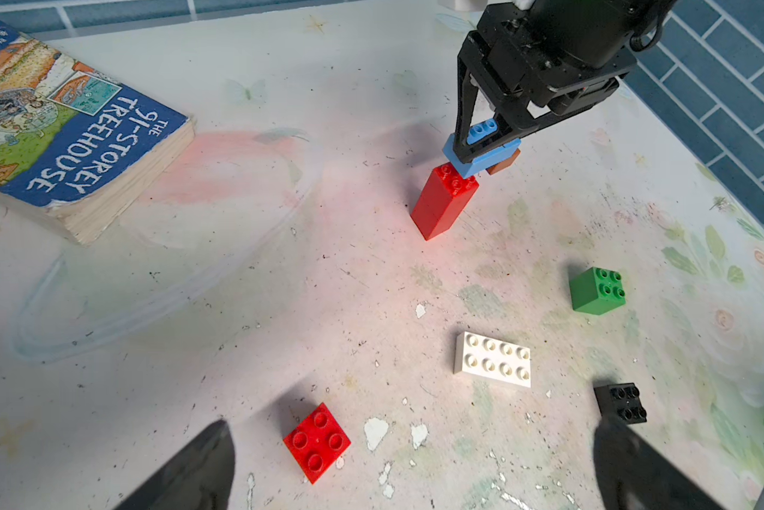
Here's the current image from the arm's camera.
A person stands across from the camera looking straight at it. To that person, is the book at x=44, y=119 on the left or right side of the tall red brick at x=444, y=205?
right
With y measured upward from the image's bottom edge, is the y of the tall red brick at x=444, y=205 greater than the y of the book at x=44, y=119?
no
In a photo editor, should I drag the book at x=44, y=119 right or left to bring it horizontally closer to the light blue brick at x=474, y=161?
right
